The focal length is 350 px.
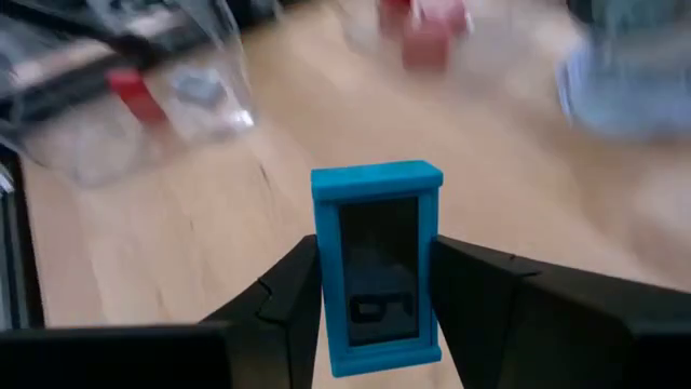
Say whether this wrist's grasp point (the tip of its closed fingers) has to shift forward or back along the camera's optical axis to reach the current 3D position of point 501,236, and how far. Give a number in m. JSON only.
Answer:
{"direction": "forward", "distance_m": 0.192}

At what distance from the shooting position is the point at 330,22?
1.739 feet

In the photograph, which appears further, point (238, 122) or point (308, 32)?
point (308, 32)

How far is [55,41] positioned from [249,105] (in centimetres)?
31.2

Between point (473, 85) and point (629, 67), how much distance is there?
14.5 centimetres

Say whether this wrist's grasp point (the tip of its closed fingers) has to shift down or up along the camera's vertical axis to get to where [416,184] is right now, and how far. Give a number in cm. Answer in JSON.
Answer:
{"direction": "up", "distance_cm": 2.1}

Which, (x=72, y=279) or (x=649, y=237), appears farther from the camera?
(x=72, y=279)

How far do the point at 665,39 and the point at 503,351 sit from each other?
31.1 centimetres

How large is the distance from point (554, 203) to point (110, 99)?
0.557 metres

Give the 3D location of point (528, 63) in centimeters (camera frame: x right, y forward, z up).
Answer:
(22.5, 42.5, 15.9)

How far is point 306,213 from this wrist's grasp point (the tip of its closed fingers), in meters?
0.234

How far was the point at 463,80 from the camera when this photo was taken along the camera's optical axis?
0.420 m

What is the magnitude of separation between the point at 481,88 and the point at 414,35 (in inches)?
3.94

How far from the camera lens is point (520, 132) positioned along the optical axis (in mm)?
364

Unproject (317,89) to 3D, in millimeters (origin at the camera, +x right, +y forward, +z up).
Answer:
(-33, 443, 132)

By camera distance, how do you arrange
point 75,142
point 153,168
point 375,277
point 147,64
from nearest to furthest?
point 375,277 < point 153,168 < point 75,142 < point 147,64

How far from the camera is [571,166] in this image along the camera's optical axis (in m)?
0.332

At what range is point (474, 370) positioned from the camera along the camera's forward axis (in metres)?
0.073

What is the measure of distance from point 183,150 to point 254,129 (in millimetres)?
86

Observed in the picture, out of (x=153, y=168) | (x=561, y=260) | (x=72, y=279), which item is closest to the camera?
(x=561, y=260)

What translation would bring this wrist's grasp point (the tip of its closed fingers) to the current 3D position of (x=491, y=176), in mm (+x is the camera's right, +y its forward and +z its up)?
(132, 228, 35)

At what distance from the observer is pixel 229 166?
1.264 ft

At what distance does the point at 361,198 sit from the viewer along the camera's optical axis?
0.092m

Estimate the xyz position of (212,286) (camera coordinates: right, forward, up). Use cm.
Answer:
(-11.5, 30.7, -8.1)

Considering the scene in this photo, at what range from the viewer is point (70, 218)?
0.370 m

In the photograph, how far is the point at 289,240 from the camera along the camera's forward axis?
324mm

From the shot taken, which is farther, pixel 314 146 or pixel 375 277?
pixel 314 146
